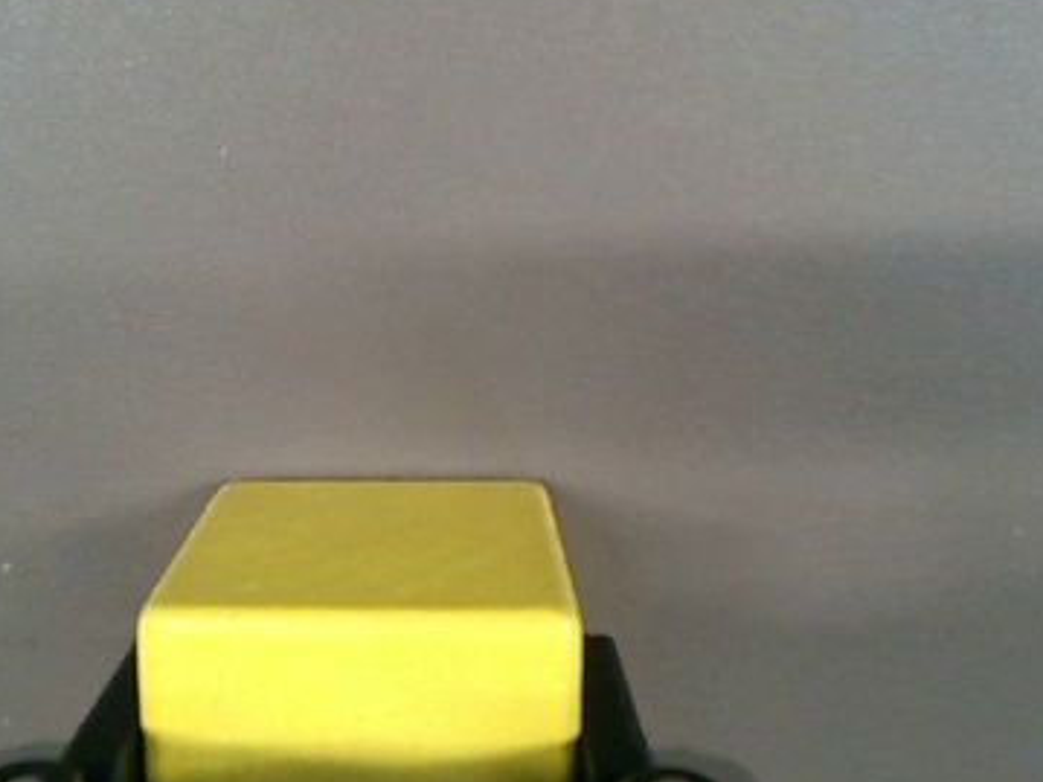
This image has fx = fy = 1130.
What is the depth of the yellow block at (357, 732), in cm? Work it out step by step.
Actual size ≈ 4.8 cm
Edge pixels: (146, 732), (576, 732)
Size in the image = 576 − 146 = 430 px
Depth = focal length × actual size / size in the image = 1130 × 4.8 / 430 = 12.6 cm
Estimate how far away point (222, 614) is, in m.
0.13
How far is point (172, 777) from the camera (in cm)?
12.6
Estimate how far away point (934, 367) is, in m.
0.17
